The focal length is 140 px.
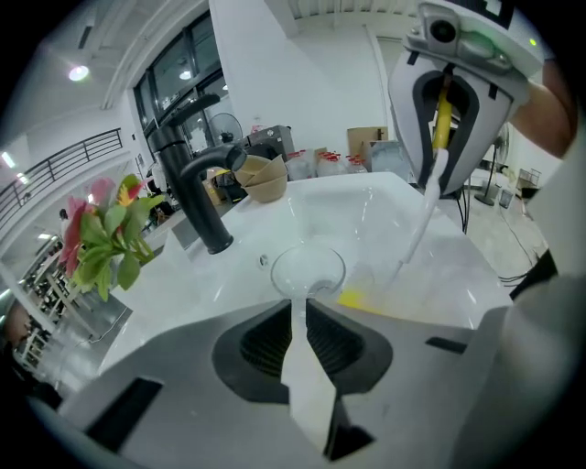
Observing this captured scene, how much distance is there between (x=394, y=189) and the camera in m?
0.245

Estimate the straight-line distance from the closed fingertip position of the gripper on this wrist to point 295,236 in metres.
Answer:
0.177

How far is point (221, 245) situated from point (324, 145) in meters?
2.225

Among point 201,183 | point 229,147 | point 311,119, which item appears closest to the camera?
point 229,147

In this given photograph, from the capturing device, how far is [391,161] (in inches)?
56.46

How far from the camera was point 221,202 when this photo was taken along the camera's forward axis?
2.229 m

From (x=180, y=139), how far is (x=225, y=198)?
2.325 metres

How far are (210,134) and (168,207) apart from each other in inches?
82.17

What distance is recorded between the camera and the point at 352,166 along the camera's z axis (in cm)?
145.4

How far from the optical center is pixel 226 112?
1.819 meters

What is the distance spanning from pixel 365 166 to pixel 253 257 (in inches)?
78.69

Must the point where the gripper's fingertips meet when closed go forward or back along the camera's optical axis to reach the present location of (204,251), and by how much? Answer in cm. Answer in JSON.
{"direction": "forward", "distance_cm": 8.1}

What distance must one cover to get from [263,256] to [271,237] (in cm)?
3.8

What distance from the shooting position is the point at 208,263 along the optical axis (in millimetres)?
171

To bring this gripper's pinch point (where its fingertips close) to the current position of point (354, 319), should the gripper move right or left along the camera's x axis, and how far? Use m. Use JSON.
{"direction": "right", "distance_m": 0.026}

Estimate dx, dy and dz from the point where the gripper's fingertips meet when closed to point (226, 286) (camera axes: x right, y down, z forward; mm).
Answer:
(-85, 6, 30)

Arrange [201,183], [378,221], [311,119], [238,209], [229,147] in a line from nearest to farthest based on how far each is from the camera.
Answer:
[229,147] → [201,183] → [378,221] → [238,209] → [311,119]

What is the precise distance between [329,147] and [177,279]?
2310 millimetres

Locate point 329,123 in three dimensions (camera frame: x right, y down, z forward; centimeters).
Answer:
(48.7, -159.6, 166.8)

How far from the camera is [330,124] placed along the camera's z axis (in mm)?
1671

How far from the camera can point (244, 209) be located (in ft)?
0.983

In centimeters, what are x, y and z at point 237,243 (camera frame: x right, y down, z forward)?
(-8.8, 1.6, 20.1)

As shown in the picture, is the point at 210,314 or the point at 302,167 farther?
the point at 302,167

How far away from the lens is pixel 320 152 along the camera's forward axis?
180.7 centimetres

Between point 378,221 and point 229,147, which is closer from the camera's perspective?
point 229,147

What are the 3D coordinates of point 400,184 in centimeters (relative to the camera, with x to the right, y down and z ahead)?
(23.4, -10.8, 25.6)

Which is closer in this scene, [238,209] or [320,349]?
[320,349]
